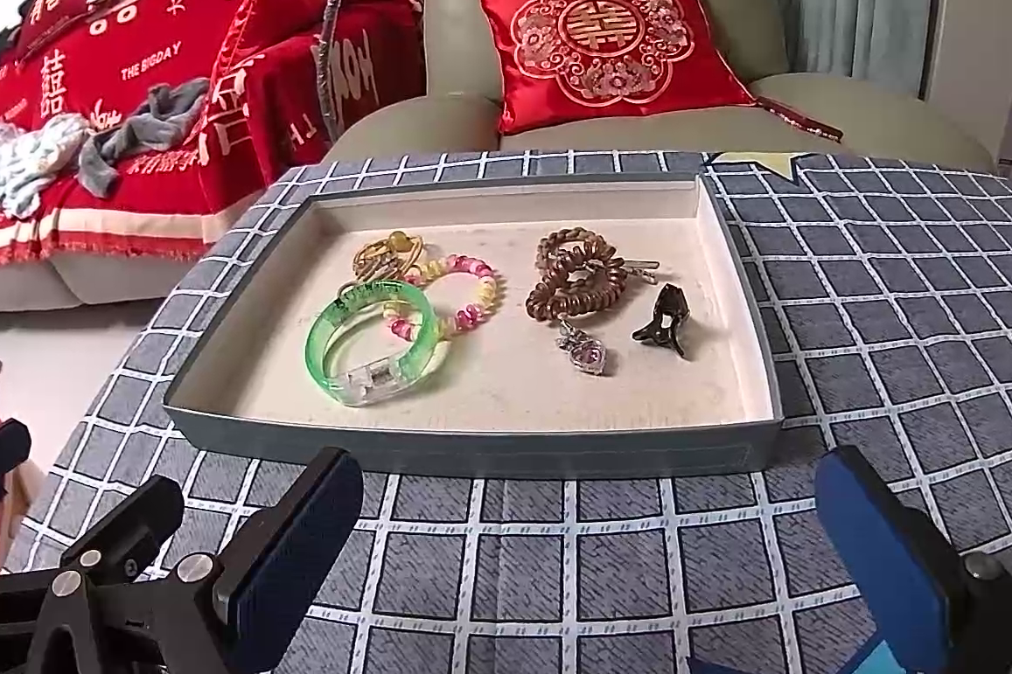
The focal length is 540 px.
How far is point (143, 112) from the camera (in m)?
0.91
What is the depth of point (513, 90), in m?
0.82
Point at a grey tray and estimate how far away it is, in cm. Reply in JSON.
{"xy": [471, 455], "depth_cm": 20.1}
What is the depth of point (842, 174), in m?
0.42
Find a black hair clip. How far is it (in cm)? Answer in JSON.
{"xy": [665, 323], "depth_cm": 27.1}
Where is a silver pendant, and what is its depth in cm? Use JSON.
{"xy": [589, 356], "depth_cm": 26.2}
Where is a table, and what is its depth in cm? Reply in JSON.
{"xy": [952, 358], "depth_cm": 25.1}
